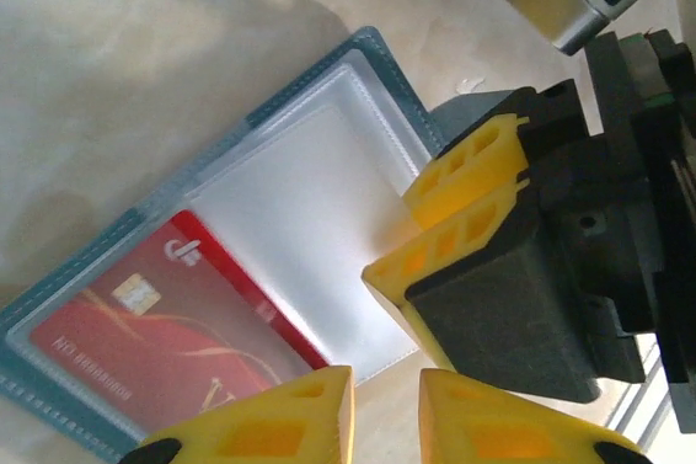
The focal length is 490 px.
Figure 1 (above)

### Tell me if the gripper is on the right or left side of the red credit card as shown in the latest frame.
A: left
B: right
B

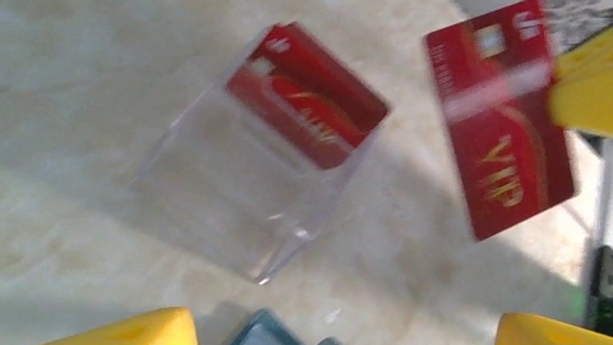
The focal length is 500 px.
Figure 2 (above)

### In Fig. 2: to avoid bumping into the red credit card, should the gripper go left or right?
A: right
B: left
B

